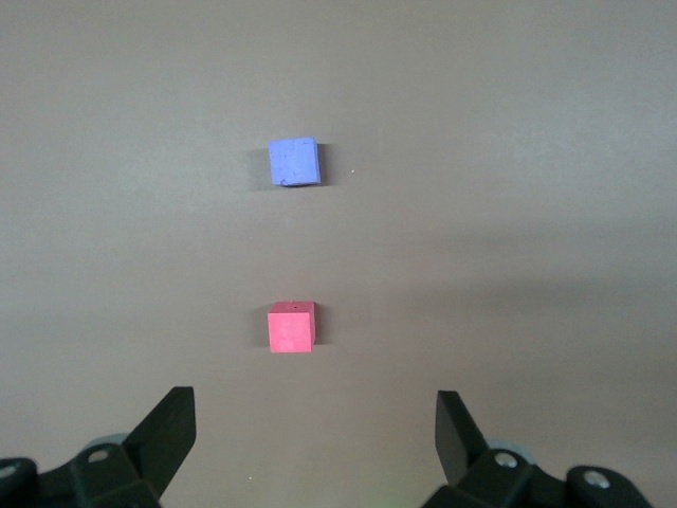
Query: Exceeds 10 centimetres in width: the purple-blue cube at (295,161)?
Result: No
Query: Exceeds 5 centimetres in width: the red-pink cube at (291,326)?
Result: Yes
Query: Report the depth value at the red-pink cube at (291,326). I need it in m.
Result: 0.587 metres
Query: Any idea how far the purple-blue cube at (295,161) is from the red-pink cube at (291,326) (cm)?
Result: 23.1 centimetres
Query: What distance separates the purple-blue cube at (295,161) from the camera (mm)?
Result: 550 millimetres
